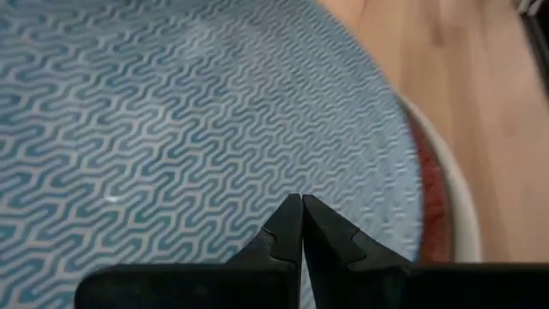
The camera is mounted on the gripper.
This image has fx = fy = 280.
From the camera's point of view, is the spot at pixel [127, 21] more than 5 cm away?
Yes
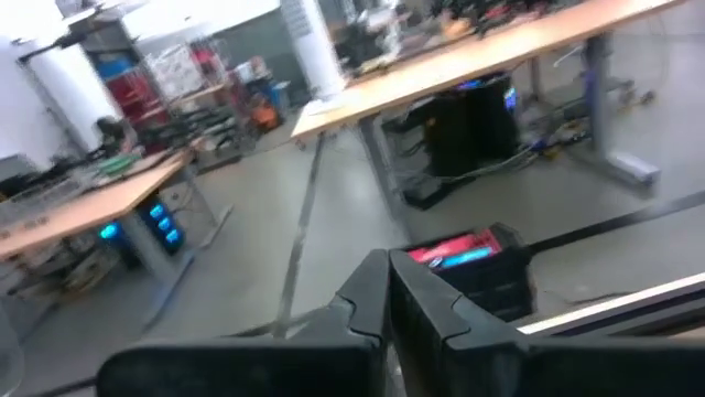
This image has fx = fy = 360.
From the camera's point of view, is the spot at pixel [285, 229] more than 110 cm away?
Yes
